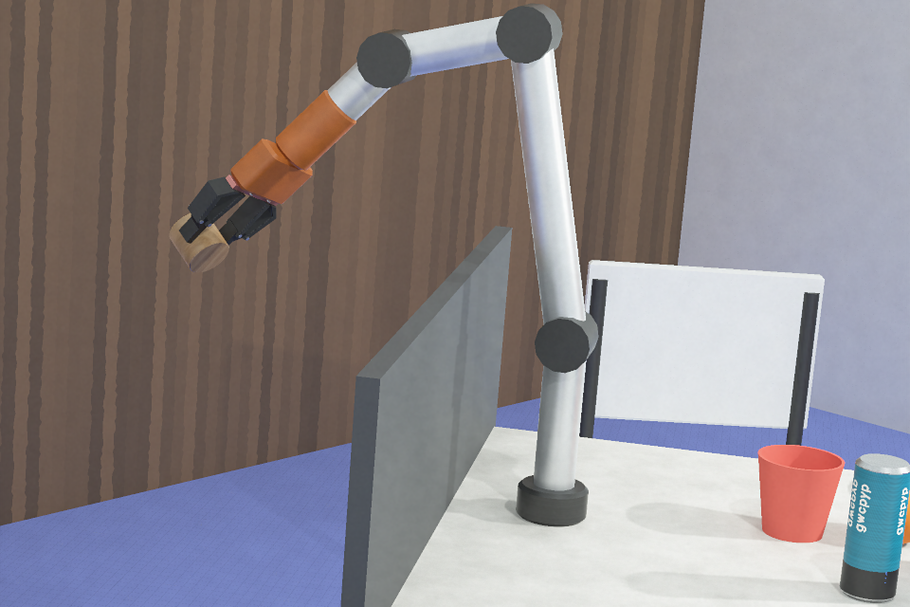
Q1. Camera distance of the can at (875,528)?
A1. ~1.78 m.

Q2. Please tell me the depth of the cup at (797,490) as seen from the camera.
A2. ~1.93 m.

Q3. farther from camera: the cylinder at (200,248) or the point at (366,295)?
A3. The point at (366,295).

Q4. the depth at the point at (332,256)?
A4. ~4.88 m.

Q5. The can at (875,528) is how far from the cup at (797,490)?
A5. ~0.16 m.

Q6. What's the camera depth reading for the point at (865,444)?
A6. ~5.45 m.

